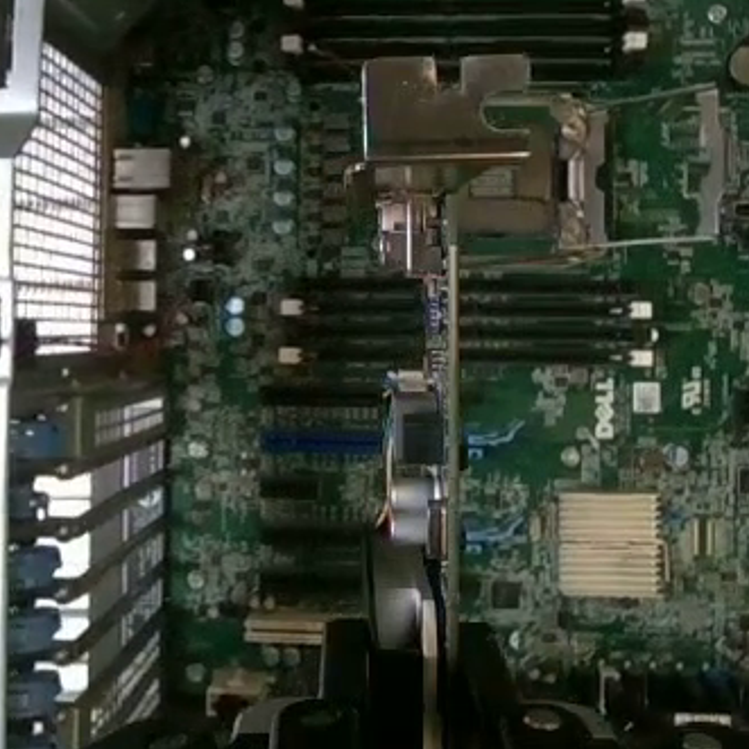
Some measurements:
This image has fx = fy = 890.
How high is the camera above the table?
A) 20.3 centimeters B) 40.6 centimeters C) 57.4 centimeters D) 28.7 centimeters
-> B
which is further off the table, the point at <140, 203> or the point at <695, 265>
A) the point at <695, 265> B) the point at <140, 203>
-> B
